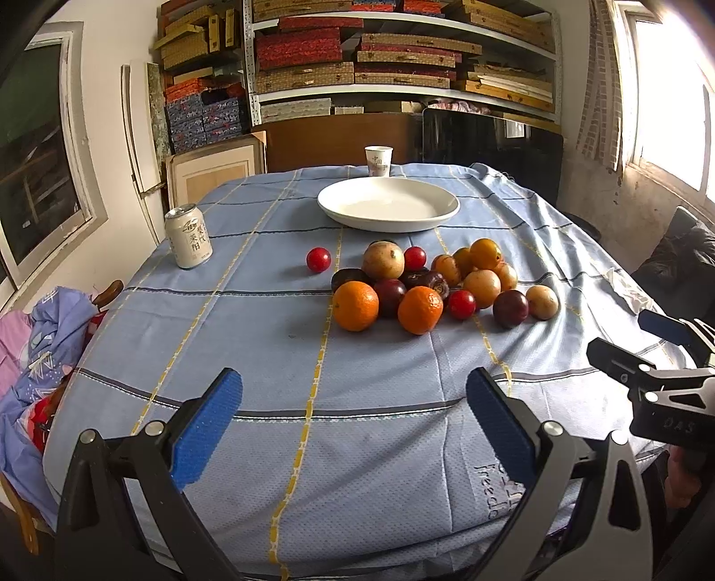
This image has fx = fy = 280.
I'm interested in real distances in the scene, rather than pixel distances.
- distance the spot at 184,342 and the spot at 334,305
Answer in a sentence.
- The spot at 184,342 and the spot at 334,305 sit about 6.9 inches from each other.
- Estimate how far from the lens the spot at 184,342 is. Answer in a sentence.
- Relative to the camera, the spot at 184,342 sits at a depth of 10.3 inches.
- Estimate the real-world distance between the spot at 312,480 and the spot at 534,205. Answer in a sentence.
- distance from the spot at 312,480 to the spot at 534,205 is roughly 26.7 inches
